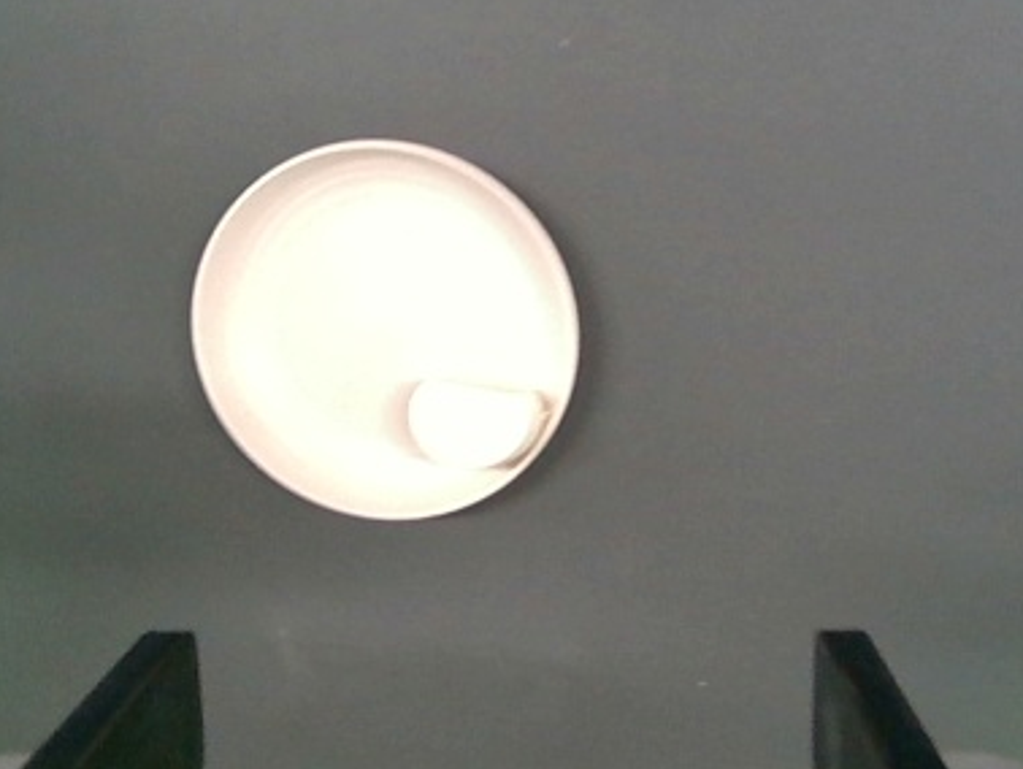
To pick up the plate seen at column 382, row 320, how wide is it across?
7.7 inches

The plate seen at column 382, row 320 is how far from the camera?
21.6 inches

